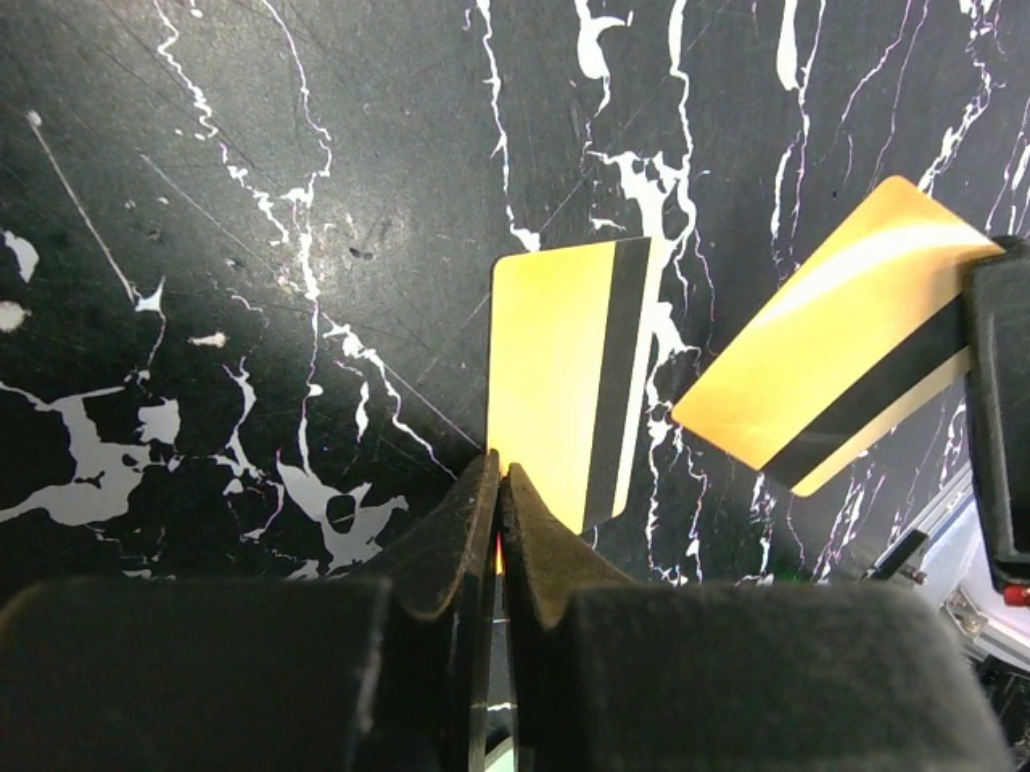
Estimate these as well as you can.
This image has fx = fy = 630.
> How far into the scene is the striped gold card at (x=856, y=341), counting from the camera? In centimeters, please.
About 16.7 centimeters
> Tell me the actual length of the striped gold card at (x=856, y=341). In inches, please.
About 3.2 inches
